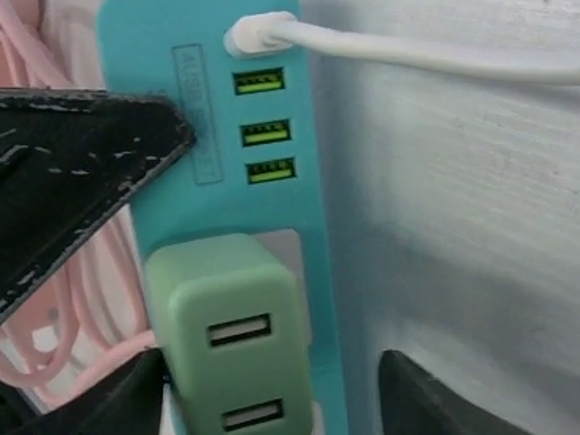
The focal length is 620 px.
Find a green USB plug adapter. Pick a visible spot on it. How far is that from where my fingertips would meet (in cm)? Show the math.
Where the fingertips would meet: at (271, 365), depth ≈ 14.9 cm
Green USB plug adapter: at (226, 345), depth ≈ 12.1 cm
Ahead = object depth − fingertip depth = 12.1 − 14.9 = -2.8 cm
Right of the fingertips ≈ -0.9 cm
Down from the fingertips ≈ -0.7 cm
Distance = √(ahead² + right² + down²) = √((-2.8)² + (-0.9)² + (-0.7)²) = 3.0 cm
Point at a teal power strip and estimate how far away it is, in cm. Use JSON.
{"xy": [234, 188], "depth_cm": 15.1}
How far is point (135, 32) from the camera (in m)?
0.141
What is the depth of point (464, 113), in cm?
14.7
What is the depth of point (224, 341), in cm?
12.1
